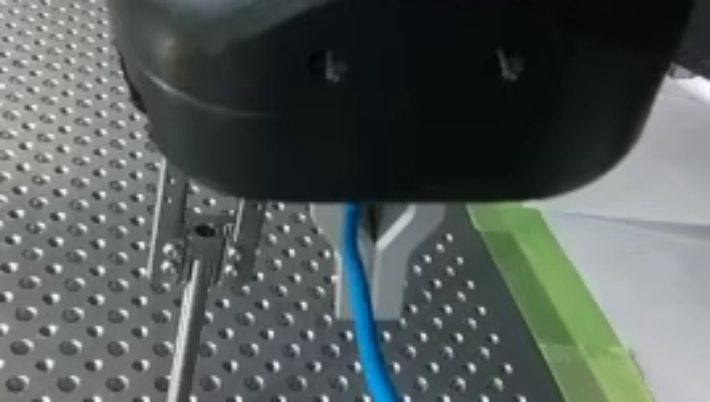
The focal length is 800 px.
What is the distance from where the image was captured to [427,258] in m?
0.459

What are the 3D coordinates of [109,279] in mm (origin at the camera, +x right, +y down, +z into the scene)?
(-120, 38, 382)

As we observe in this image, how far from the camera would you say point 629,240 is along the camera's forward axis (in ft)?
1.731

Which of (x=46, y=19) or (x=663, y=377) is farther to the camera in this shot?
(x=46, y=19)

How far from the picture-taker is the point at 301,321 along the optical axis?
1.286 feet

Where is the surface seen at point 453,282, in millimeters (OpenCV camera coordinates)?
(55, 45, 445)

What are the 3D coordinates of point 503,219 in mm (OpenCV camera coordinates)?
(93, 12, 508)

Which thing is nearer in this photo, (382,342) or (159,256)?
(159,256)

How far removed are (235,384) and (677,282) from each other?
29.5cm

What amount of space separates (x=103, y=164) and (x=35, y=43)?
0.462 ft

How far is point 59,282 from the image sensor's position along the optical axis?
0.372 meters

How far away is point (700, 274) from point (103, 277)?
1.203 feet

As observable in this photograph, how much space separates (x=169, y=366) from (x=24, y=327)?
6.7 centimetres

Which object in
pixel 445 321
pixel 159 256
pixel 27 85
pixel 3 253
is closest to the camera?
pixel 159 256

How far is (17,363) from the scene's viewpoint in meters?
0.329

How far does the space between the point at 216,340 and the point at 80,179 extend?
0.442 ft

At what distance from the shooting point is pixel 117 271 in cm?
38.6

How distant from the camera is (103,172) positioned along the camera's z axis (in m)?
0.447

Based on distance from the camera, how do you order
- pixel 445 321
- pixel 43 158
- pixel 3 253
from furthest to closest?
pixel 43 158, pixel 445 321, pixel 3 253

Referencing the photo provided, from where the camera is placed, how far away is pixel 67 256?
389 mm

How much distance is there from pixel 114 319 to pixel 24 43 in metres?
0.256

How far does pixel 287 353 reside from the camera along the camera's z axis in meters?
0.378

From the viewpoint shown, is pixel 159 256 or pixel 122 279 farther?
pixel 122 279
